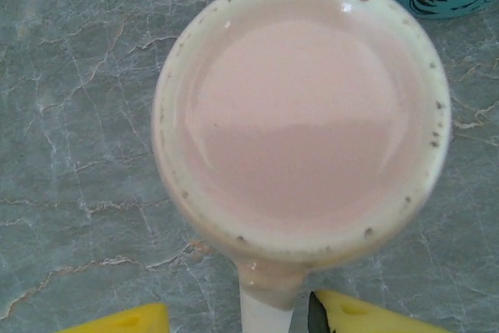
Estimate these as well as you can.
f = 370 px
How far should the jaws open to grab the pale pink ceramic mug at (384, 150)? 5.3 centimetres.
